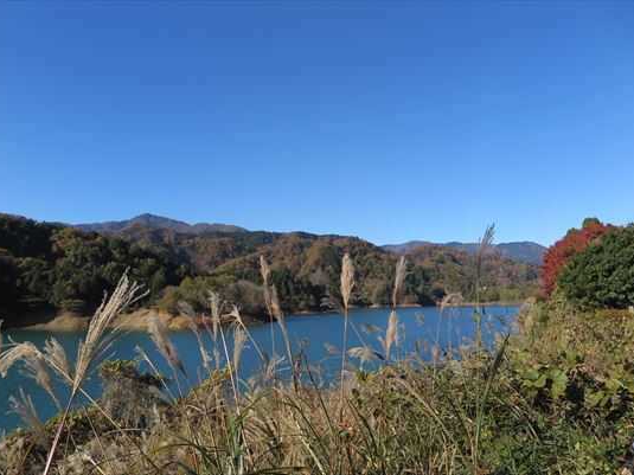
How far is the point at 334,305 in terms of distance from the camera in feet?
8.65

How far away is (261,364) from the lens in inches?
99.7

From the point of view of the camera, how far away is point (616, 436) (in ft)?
8.21

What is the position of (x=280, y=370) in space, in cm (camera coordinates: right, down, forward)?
(-20, 71, 277)

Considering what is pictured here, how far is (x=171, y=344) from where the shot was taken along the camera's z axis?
1.91m

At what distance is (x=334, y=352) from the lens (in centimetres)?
288

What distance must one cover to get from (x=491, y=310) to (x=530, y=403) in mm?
2245

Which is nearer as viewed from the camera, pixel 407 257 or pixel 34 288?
pixel 407 257

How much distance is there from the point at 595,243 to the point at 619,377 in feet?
45.0

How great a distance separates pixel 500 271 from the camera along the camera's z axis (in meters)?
3.70

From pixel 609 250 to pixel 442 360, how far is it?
1291 centimetres

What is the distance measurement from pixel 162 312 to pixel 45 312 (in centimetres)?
1328

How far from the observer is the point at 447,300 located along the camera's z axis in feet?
9.88

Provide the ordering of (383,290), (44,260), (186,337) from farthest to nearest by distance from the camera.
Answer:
(44,260)
(186,337)
(383,290)

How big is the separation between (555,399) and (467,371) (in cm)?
48

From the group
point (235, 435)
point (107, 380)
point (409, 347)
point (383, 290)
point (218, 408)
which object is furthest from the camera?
point (107, 380)

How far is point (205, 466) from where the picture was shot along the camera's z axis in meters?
1.53

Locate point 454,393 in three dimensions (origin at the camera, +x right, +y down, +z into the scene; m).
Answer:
(0.63, 0.72, 2.42)

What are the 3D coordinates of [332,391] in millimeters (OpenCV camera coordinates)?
(88, 887, 3008)

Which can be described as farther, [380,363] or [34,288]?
[34,288]

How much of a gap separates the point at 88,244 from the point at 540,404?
57095 millimetres

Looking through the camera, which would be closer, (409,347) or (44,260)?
(409,347)

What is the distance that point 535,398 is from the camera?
3.01m
